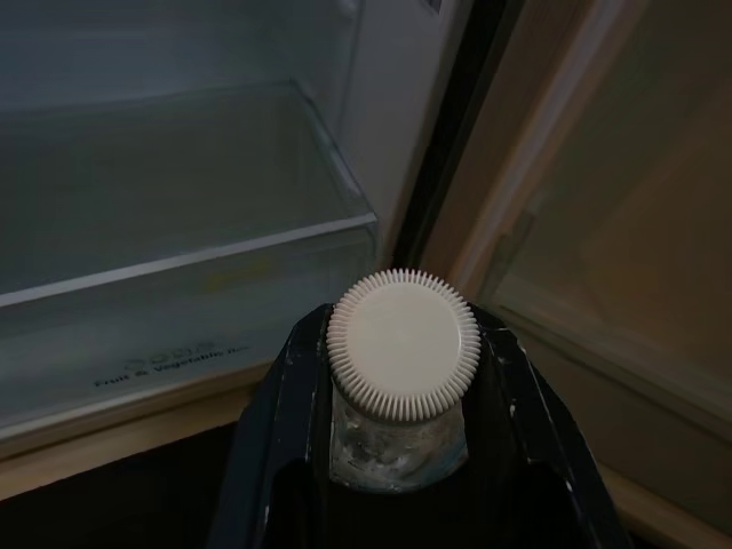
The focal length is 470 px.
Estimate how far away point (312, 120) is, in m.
0.570
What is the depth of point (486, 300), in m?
0.415
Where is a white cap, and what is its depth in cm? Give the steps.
Location: (403, 331)
Endpoints: (327, 345), (479, 345)
Apparent span = 479 − 327 = 152 px
Physical span ≈ 2.7 cm
Depth = focal length × physical span ÷ apparent span = 470 × 2.7 ÷ 152 = 8.3 cm
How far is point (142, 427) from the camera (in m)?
0.548
